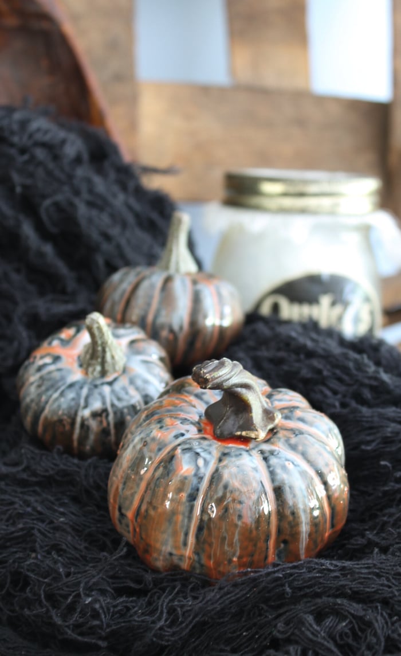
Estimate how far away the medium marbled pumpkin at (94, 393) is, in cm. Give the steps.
Opposite edges: (135, 325), (44, 444)
Actual span ≈ 5.3 cm
Span in the image = √((135 − 44)² + (444 − 325)²) = 150 px
Focal length ≈ 1040 px
Depth = focal length × actual span ÷ span in the image = 1040 × 5.3 ÷ 150 = 36.7 cm
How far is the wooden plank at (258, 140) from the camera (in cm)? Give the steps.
Opposite edges: (136, 139), (385, 151)
Actual span ≈ 17.5 cm
Span in the image = √((385 − 136)² + (151 − 139)²) = 249 px
Depth = focal length × actual span ÷ span in the image = 1040 × 17.5 ÷ 249 = 73.1 cm
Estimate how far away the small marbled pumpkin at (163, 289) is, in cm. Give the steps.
Opposite edges: (123, 268), (210, 356)
Actual span ≈ 5.0 cm
Span in the image = √((210 − 123)² + (356 − 268)²) = 124 px
Depth = focal length × actual span ÷ span in the image = 1040 × 5.0 ÷ 124 = 41.9 cm
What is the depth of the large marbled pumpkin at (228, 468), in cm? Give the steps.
Opposite edges: (107, 480), (348, 480)
Actual span ≈ 7.2 cm
Span in the image = 348 − 107 = 241 px
Depth = focal length × actual span ÷ span in the image = 1040 × 7.2 ÷ 241 = 31.1 cm
